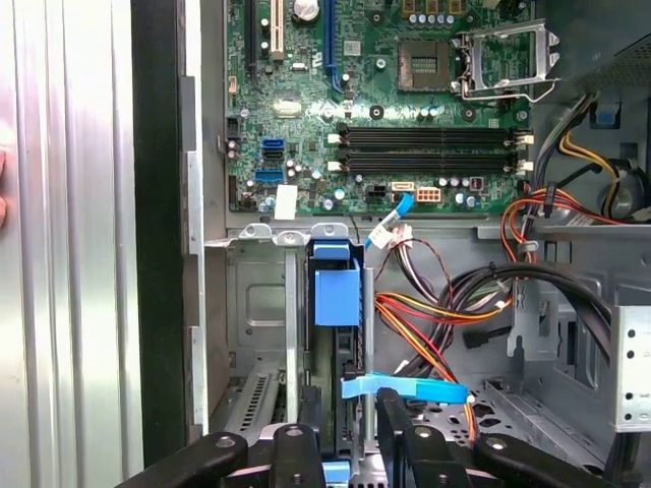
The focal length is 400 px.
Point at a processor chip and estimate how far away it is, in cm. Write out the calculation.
Location: (423, 60)
Edge pixels: (399, 66), (449, 66)
Span in pixels = 449 - 399 = 50 px
Actual span ≈ 4.0 cm
Distance = focal length · actual span / span in pixels = 400 · 4.0 / 50 = 32.0 cm
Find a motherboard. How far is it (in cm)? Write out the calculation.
Location: (347, 111)
Edge pixels: (227, 107), (528, 107)
Span in pixels = 528 - 227 = 301 px
Actual span ≈ 24.3 cm
Distance = focal length · actual span / span in pixels = 400 · 24.3 / 301 = 32.3 cm
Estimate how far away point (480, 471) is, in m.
0.100
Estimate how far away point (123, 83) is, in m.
0.334
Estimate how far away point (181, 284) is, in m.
0.170
